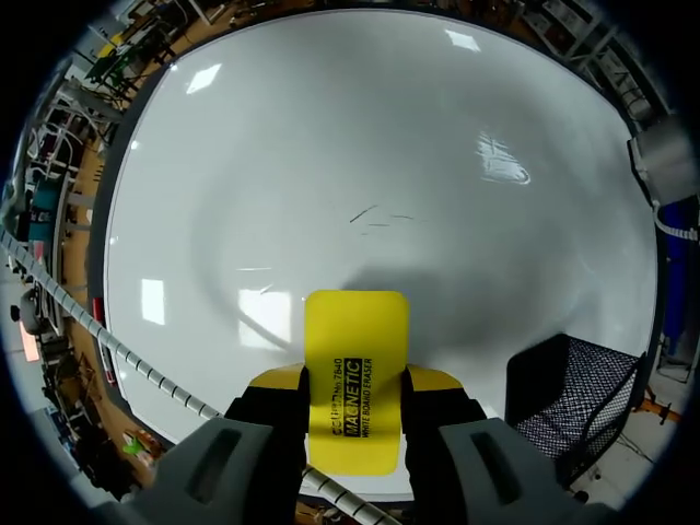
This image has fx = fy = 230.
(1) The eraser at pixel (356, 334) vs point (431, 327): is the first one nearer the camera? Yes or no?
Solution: yes
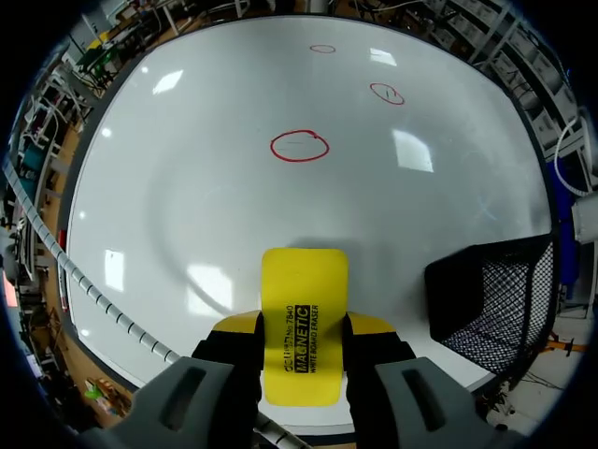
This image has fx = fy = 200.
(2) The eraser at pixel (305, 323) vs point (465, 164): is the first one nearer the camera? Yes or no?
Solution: yes
